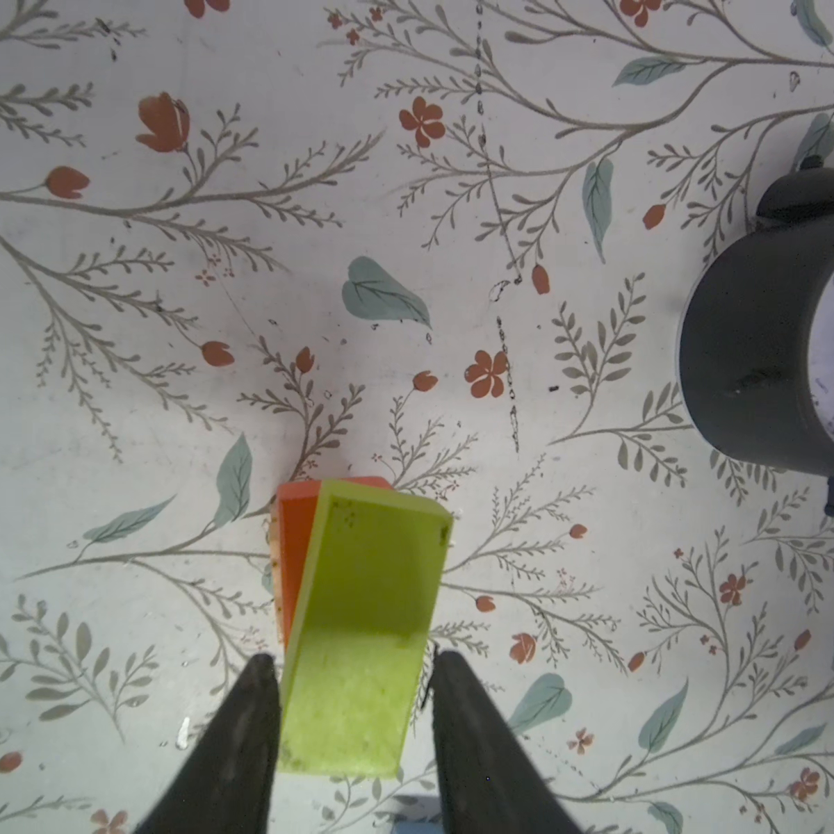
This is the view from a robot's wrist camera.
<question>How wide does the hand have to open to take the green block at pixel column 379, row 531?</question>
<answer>31mm.</answer>
